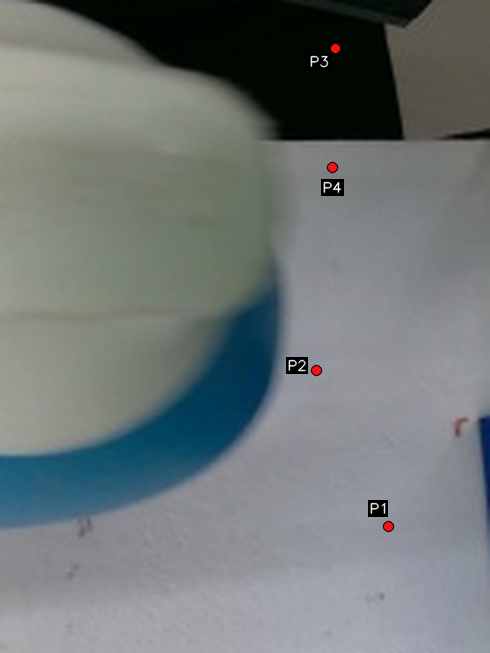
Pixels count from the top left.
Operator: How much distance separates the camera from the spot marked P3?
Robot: Depth: 44.5 cm.
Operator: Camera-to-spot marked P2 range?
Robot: Estimated at 32.5 cm.
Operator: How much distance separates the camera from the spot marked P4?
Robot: 34.3 cm from the camera.
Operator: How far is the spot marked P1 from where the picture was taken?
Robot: Looks like 32.2 cm.
